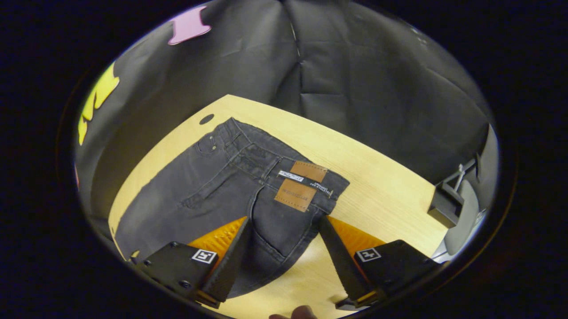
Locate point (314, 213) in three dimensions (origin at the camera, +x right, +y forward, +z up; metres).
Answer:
(0.031, 0.141, -0.060)

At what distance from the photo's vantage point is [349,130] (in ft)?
2.500

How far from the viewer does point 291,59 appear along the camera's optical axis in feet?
1.671

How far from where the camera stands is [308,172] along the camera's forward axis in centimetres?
16.4

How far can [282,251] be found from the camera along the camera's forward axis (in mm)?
121

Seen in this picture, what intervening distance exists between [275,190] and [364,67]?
693mm

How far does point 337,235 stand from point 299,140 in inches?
6.65

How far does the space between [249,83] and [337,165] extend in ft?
1.789

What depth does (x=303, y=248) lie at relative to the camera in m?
0.123

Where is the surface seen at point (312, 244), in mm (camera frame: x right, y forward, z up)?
(29, 126, -98)

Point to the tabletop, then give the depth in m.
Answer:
(382,200), 0.139 m

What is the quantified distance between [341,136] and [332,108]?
590mm

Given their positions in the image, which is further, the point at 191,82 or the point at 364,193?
the point at 191,82

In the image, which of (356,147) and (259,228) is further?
(356,147)

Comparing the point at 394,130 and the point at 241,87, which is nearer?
the point at 241,87

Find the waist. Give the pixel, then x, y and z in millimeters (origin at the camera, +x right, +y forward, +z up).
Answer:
(284,165), at (0, 183, -4)

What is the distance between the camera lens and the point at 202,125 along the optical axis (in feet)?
1.157

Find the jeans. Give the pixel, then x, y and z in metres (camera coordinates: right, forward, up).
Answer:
[213,195], at (-0.101, 0.180, -0.052)

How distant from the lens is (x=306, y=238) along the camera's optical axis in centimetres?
12.9

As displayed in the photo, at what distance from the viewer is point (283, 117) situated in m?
0.279
